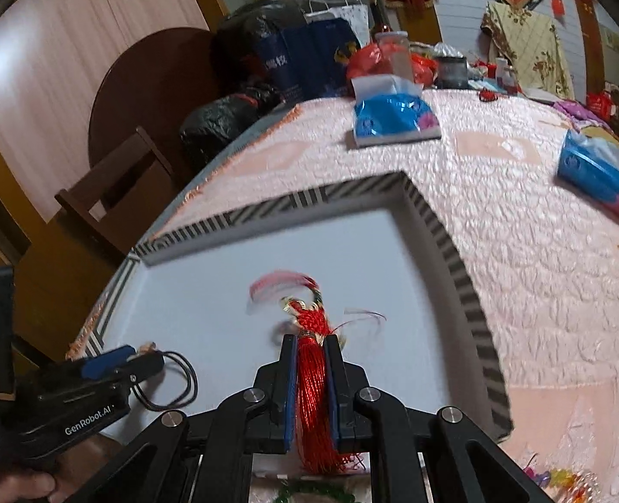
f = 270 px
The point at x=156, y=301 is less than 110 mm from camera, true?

no

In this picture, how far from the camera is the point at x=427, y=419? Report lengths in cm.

Roughly 6 cm from the viewpoint.

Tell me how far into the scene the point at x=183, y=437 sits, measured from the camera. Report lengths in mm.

The depth is 52 mm.

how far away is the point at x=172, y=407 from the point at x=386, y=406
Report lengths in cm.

Just about 18 cm.

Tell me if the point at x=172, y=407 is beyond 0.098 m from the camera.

yes

